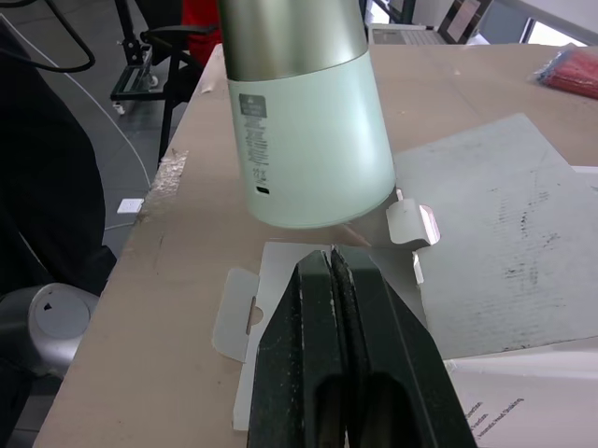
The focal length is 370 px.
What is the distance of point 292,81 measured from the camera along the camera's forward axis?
0.15 meters

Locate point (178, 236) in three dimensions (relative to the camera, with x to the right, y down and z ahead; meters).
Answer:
(-0.098, 0.009, 0.300)

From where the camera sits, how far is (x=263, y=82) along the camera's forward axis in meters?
0.16

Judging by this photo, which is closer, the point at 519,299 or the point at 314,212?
the point at 519,299

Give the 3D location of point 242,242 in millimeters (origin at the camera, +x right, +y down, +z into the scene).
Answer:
(-46, 14, 295)

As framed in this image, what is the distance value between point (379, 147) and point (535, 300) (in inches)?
3.72

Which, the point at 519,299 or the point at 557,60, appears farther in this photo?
the point at 557,60

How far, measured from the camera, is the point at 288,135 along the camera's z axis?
163 mm

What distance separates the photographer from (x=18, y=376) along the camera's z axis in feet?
1.15

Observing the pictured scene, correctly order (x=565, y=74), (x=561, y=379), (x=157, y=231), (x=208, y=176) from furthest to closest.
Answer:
(x=565, y=74), (x=208, y=176), (x=157, y=231), (x=561, y=379)

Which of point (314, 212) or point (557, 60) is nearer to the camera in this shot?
point (314, 212)

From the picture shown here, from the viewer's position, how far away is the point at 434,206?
0.647ft

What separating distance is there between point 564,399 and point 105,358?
23.5 cm

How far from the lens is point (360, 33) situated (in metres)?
0.16

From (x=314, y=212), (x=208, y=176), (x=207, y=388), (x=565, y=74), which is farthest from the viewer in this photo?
(x=565, y=74)

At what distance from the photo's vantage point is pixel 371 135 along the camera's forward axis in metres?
0.18

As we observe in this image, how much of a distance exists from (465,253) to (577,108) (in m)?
0.47

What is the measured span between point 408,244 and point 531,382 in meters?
0.07

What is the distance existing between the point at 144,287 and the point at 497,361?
0.22 m

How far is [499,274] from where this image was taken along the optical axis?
15.2 cm

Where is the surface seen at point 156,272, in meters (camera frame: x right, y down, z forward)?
(-0.106, 0.035, 0.272)

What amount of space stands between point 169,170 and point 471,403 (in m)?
0.33

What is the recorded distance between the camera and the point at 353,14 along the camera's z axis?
0.16m
